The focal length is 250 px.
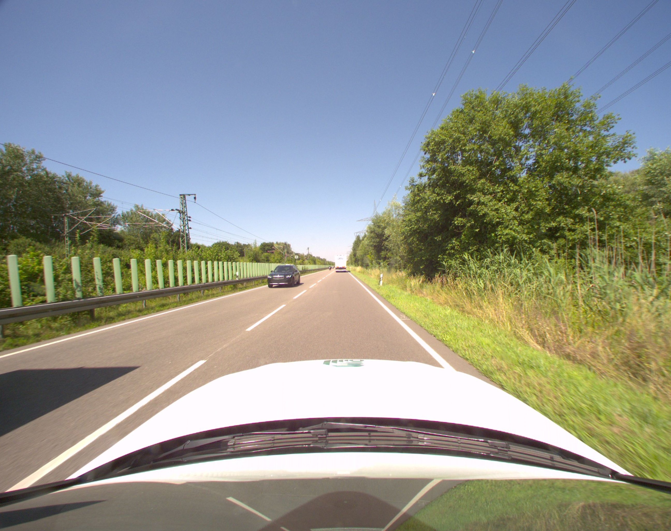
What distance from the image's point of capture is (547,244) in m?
8.63

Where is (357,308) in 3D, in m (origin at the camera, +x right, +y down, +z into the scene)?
(0.62, 1.56, 8.99)

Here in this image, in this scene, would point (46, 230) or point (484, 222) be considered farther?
point (484, 222)

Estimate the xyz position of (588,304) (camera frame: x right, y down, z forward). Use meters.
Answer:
(5.03, 0.80, 5.08)

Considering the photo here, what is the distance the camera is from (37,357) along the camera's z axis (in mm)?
3447

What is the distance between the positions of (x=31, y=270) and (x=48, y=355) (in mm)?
1218

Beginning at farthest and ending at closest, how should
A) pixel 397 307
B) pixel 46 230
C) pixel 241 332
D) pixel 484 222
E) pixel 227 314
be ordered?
pixel 484 222 → pixel 397 307 → pixel 227 314 → pixel 241 332 → pixel 46 230

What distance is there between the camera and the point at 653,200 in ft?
44.2

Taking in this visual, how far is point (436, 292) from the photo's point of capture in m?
10.7

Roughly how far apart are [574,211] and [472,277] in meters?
4.25

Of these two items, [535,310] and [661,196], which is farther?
[661,196]

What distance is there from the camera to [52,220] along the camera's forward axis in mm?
3394

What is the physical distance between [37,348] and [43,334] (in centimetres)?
18

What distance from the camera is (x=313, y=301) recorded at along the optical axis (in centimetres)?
1073

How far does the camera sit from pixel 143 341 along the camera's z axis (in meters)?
5.29

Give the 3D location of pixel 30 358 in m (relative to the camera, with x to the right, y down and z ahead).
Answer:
(-4.27, 1.28, 3.46)

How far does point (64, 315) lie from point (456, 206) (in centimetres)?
1392

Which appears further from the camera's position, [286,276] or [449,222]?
[286,276]

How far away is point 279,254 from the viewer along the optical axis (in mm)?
42013

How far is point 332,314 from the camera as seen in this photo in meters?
7.95

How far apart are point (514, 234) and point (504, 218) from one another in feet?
4.51

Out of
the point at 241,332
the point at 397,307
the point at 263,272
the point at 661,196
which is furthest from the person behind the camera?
the point at 263,272

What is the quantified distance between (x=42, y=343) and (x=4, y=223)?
1.50m
